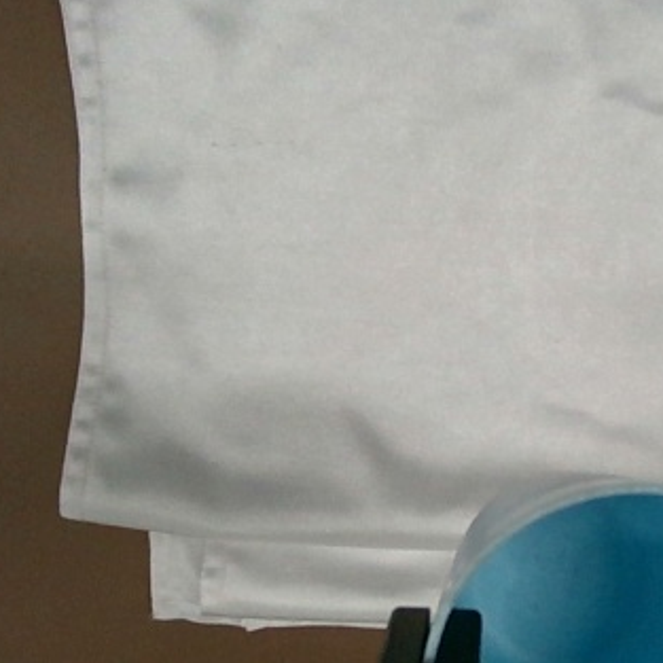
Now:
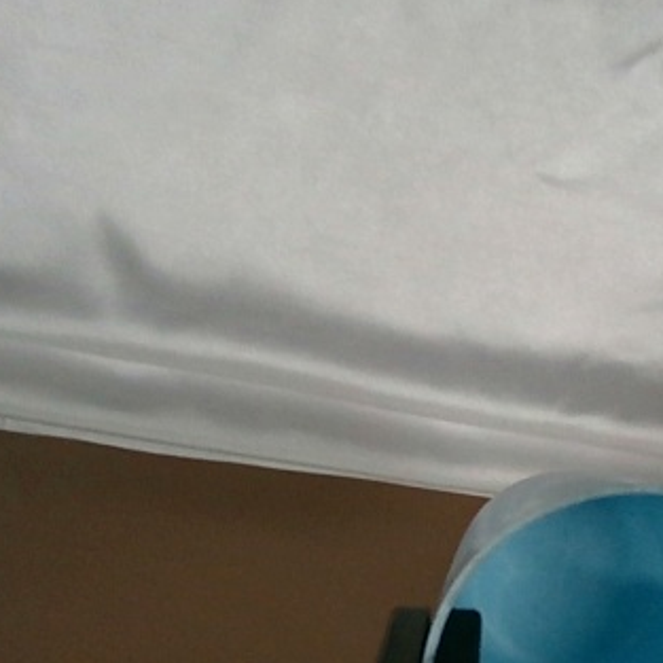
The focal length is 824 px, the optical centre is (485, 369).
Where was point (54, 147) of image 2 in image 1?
[289, 346]
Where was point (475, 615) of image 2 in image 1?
on the gripper
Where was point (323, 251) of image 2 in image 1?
[573, 411]
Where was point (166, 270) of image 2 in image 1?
[418, 452]
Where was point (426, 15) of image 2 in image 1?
[651, 161]
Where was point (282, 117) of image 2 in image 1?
[515, 284]
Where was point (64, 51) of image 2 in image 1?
[288, 250]
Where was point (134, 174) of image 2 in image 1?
[373, 362]
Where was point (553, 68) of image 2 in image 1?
out of view
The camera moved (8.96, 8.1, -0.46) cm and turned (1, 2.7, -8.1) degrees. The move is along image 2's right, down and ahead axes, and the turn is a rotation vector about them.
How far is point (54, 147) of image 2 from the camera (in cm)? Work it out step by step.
Same point in image 1: (289, 346)
Lens distortion: small
Without the rotation = (289, 346) rotated by (-1, -2.7, 8.1) degrees = (252, 330)
Shift in x = 252 − 54 = 198 px
Pixels from centre = 252 − 485 = -233 px
Depth = (focal length × move right − pixels from centre × move ahead) ÷ shift = (824 × 8.96 − (-233) × (-0.46)) ÷ 198 = (7383.04 − 107.18) ÷ 198 = 7275.86 ÷ 198 = 36.7 cm
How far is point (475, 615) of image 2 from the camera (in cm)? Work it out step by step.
Same point in image 1: it moves with the camera, so can't triangulate
Estimated depth ≈ 15.6 cm
